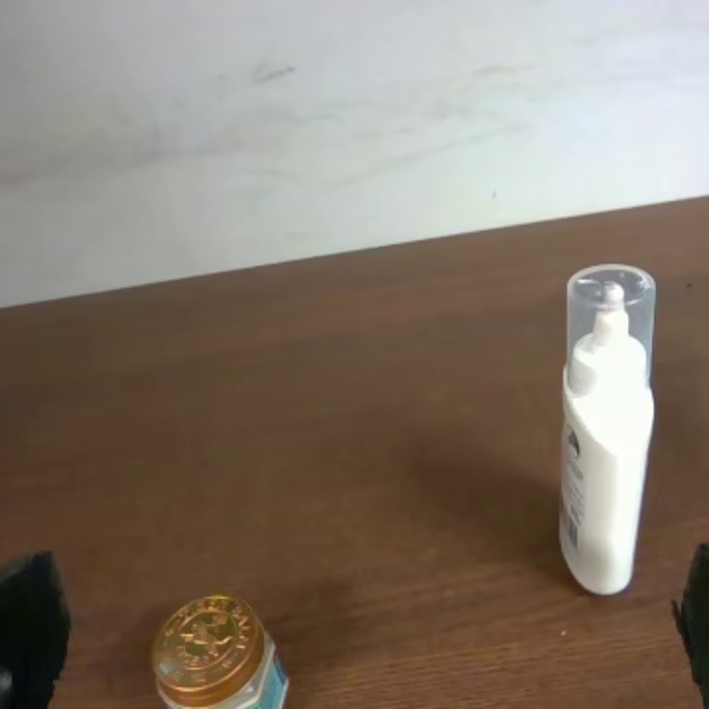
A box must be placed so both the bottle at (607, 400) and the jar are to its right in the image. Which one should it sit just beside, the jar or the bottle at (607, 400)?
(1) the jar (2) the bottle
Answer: 1
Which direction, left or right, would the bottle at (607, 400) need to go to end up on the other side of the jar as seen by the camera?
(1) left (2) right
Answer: 1
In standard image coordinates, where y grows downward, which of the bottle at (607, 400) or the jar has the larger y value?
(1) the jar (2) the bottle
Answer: 1
